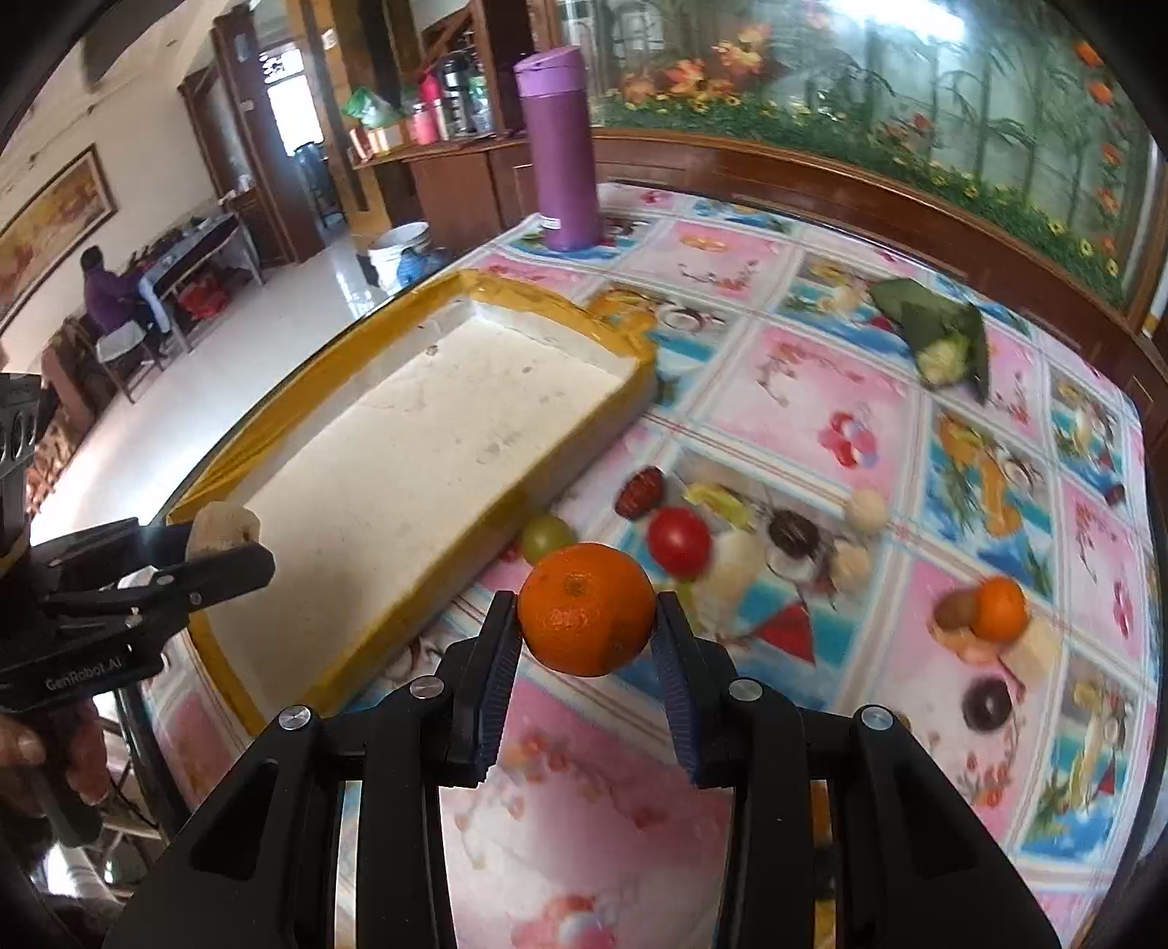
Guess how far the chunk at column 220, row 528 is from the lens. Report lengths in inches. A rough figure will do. Roughly 5 in.
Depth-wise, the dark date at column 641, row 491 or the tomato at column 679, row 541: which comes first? the tomato
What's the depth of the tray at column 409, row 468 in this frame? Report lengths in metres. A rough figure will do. The depth is 0.26 m.
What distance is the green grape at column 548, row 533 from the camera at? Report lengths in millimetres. Roughly 202 mm from the viewpoint.
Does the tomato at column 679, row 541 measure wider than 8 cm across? nope
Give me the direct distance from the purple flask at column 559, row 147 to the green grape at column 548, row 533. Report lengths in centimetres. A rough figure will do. I get 36 cm.
